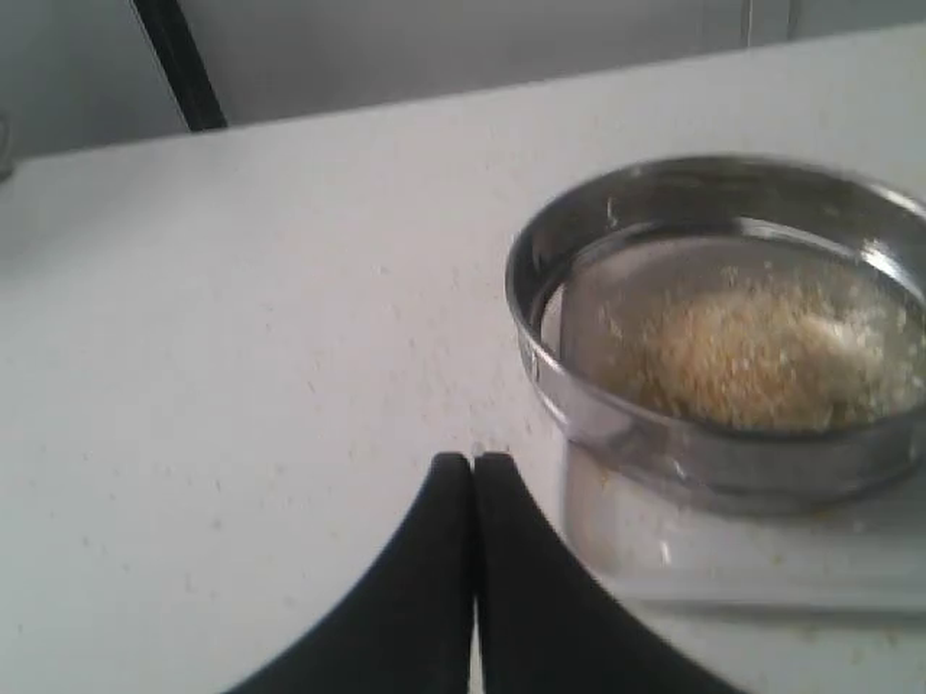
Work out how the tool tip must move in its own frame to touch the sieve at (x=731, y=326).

4.9in right, 2.0in down, 8.2in forward

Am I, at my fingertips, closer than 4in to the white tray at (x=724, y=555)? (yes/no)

No

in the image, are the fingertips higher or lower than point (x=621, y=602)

Higher

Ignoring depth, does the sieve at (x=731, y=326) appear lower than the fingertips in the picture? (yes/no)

No

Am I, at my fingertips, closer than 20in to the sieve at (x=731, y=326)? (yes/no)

Yes

